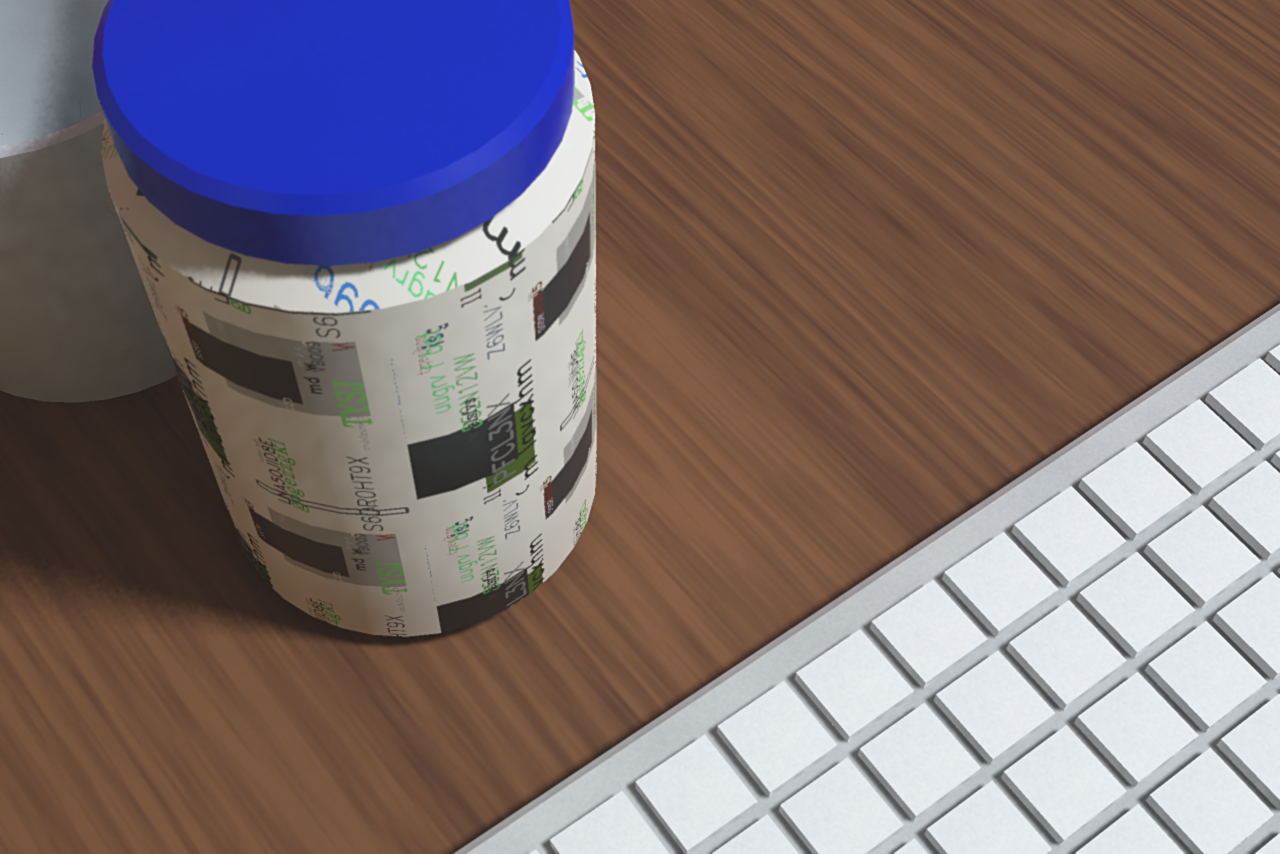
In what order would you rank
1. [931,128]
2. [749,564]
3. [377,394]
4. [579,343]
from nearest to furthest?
[377,394] → [579,343] → [749,564] → [931,128]

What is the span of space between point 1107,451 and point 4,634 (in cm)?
23.2

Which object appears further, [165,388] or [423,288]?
[165,388]

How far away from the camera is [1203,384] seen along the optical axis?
359 millimetres

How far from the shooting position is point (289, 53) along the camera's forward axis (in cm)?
24.3

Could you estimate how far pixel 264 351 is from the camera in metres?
0.252

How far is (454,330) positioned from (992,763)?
0.135m

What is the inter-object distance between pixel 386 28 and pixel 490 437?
72mm

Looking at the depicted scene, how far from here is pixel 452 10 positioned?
9.78 inches

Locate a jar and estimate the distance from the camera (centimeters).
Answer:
(370, 284), 24.1 centimeters

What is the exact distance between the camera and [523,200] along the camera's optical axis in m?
0.249

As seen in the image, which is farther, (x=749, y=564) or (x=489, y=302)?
(x=749, y=564)

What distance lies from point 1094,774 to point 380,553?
0.138 meters

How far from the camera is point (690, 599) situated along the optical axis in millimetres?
343

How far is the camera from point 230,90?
0.782 feet

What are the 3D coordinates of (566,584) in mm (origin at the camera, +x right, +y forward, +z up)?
(-15, 345, -33)

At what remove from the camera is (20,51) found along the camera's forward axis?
1.238 ft

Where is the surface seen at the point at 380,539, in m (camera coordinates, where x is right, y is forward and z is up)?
(-0.047, 0.298, -0.020)
